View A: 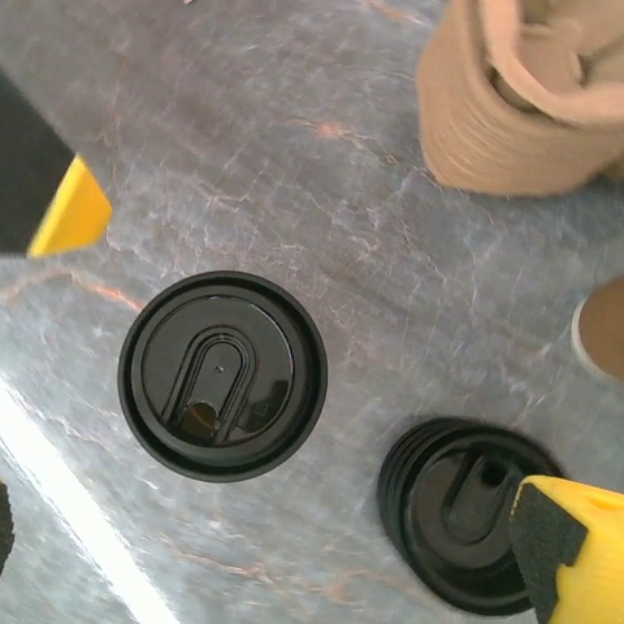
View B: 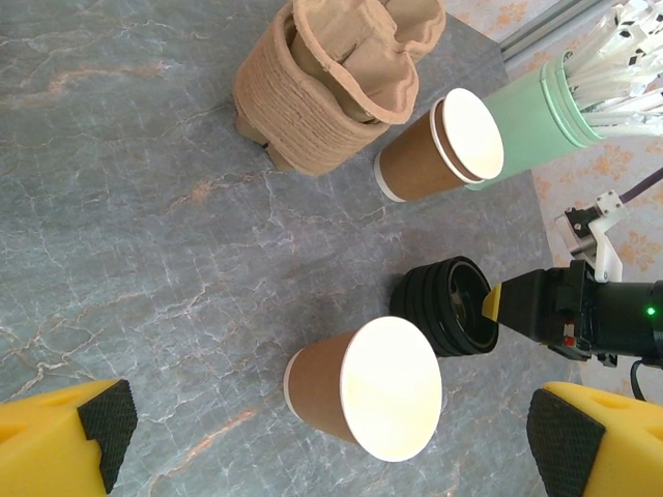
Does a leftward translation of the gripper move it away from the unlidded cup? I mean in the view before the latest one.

Yes

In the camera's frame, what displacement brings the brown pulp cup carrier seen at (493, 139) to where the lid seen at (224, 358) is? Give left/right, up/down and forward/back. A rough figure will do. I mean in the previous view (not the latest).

0.12 m left, 0.10 m down, 0.03 m back

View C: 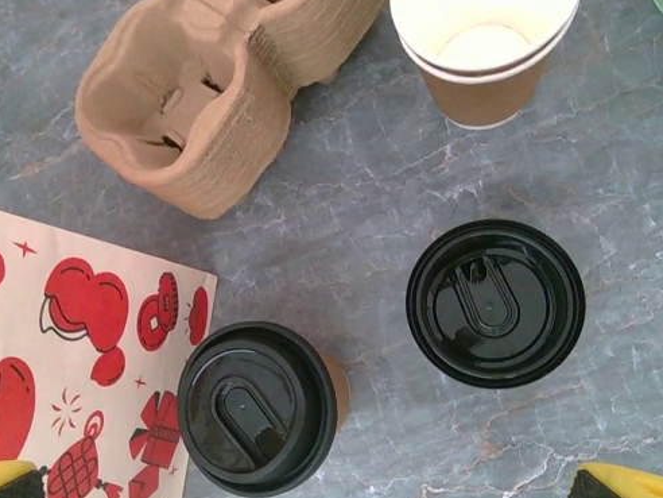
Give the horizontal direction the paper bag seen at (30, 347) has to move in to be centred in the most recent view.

Right

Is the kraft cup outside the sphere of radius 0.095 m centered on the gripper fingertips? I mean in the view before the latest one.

Yes

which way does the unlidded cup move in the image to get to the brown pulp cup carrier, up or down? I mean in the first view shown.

Up

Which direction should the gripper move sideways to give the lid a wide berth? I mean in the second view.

Left

